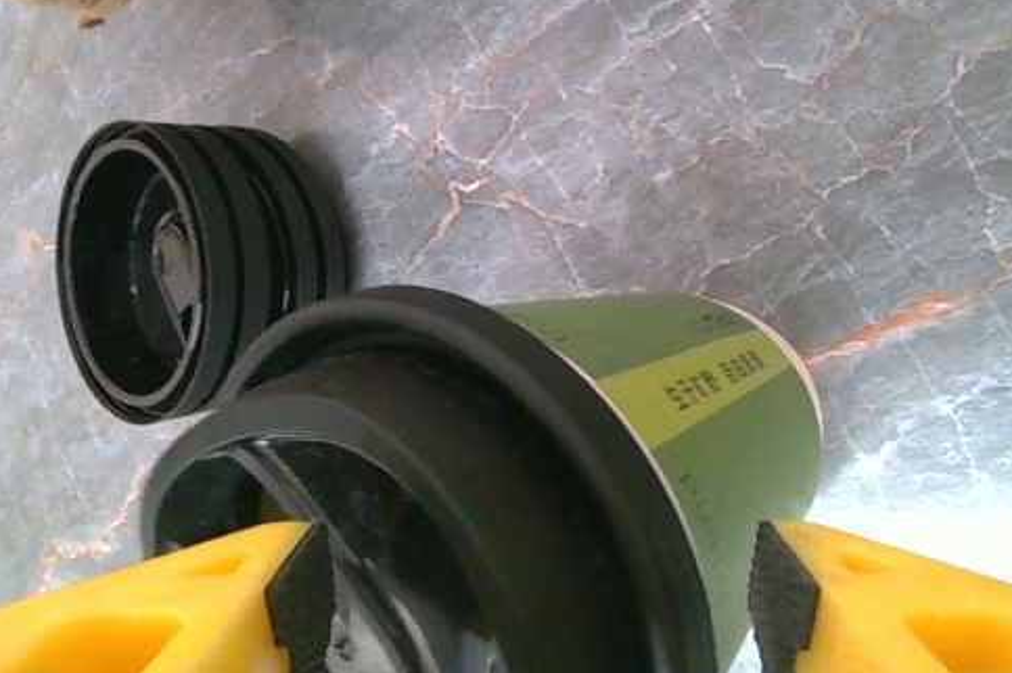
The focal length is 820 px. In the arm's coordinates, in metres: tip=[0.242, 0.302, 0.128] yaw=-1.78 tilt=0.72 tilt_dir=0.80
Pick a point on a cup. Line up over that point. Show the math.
Cup: at (697, 404)
Spot straight below the gripper: (540, 557)
Gap right in the image ≈ -0.001 m
Gap up in the image ≈ 0.008 m
Image right, in the arm's axes = (cos(yaw), sin(yaw)) = (cos(-1.78), sin(-1.78)) = (-0.208, -0.978)
Image up, in the arm's axes = (-sin(yaw), cos(yaw)) = (0.978, -0.208)
Move = gap right * image right + gap up * image up = -0.001 * (-0.208, -0.978) + 0.008 * (0.978, -0.208) = (0.008, -0.001) m
New position = tip + move = (0.242, 0.302) + (0.008, -0.001) = (0.250, 0.301) m
Length of the move = sqrt(0.008^2 + (-0.001)^2) = 0.008 m
Lined up before the move (within 0.02 m)? 0.008 < 0.02, so yes
